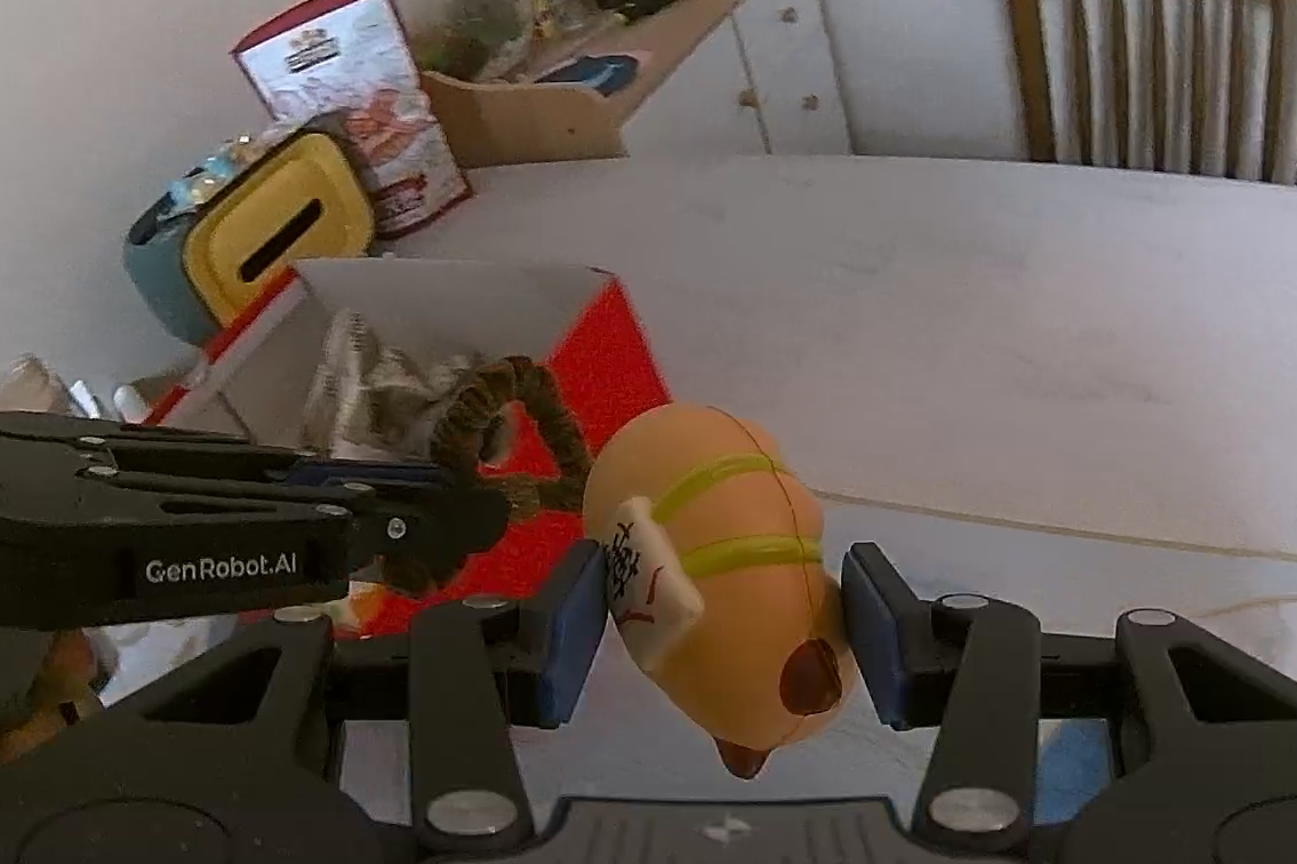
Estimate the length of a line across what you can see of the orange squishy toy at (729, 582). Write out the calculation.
Physical size: about 3.4 cm
Endpoints: (624, 619), (822, 551)
Size in the image = sqrt((822 - 624)^2 + (619 - 551)^2) = 209 px
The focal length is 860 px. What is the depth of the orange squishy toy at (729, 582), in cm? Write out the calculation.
Depth = focal length * physical size / size in the image = 860 * 3.4 / 209 = 14.0 cm
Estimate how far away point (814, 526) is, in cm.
14.2
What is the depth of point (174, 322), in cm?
62.9
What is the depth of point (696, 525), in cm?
13.6
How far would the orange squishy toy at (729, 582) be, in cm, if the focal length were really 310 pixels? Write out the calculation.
Depth = focal length * physical size / size in the image = 310 * 3.4 / 209 = 5.0 cm
